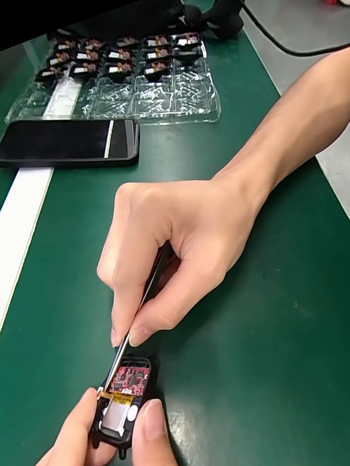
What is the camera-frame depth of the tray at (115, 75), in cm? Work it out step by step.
Edges: (4, 117), (220, 109)
Physical size across the view: about 34.3 cm
Size in the image = sqrt((220 - 4)^2 + (117 - 109)^2) = 216 px
Focal length: about 240 px
Depth = focal length * physical size / size in the image = 240 * 34.3 / 216 = 38.1 cm
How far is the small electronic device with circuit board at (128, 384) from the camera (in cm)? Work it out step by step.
Edges: (137, 356), (96, 447)
Physical size across the view: about 5.8 cm
Size in the image = sqrt((137 - 96)^2 + (447 - 356)^2) = 100 px
Depth = focal length * physical size / size in the image = 240 * 5.8 / 100 = 13.9 cm
